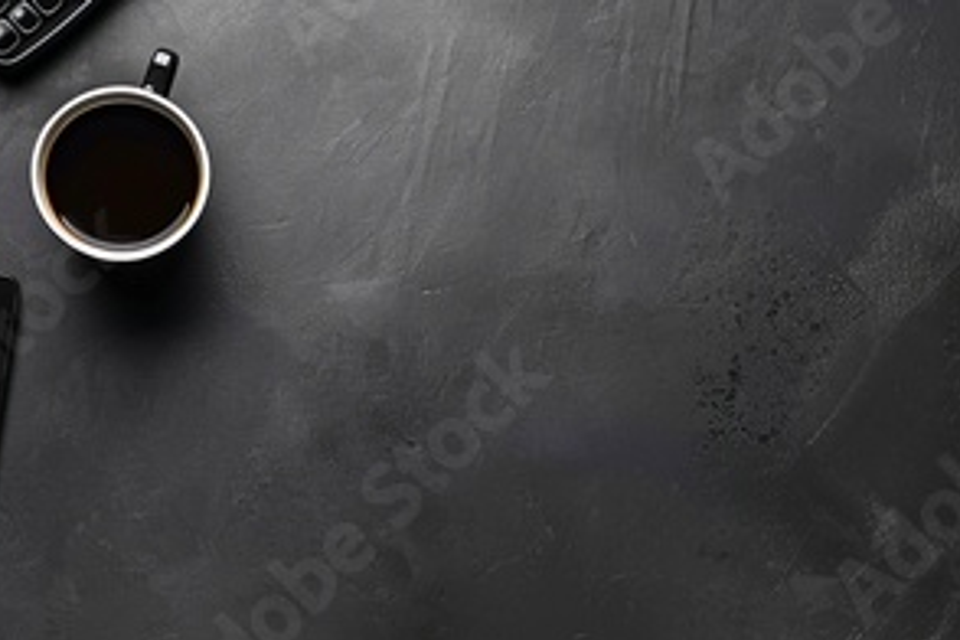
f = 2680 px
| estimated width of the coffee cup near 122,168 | 9 centimetres |
